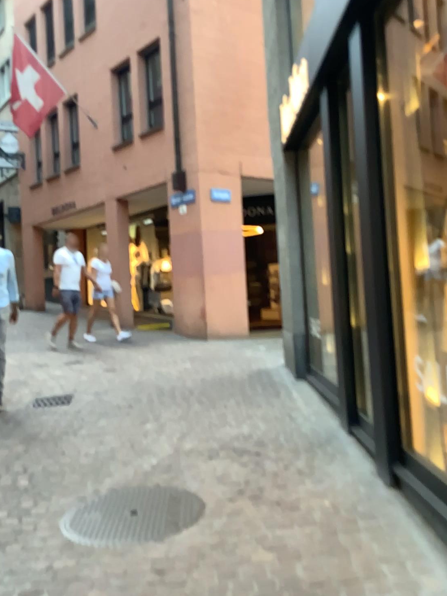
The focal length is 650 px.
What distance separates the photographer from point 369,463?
3684mm

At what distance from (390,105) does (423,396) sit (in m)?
1.53

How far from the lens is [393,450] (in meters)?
3.34

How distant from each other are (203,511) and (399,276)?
149 cm

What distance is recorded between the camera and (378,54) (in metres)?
3.35

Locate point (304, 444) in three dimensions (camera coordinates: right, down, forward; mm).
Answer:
(514, 925, 4153)

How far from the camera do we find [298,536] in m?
2.86

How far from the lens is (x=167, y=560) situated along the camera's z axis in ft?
8.95

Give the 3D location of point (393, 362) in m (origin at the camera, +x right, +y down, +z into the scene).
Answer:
(0.87, 0.33, 3.34)

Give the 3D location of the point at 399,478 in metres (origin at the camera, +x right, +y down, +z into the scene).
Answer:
(0.85, 0.87, 3.18)

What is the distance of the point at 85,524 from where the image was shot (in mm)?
3121

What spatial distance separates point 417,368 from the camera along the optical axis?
9.56 feet

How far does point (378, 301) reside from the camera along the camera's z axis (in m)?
3.40

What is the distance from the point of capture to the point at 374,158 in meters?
3.41
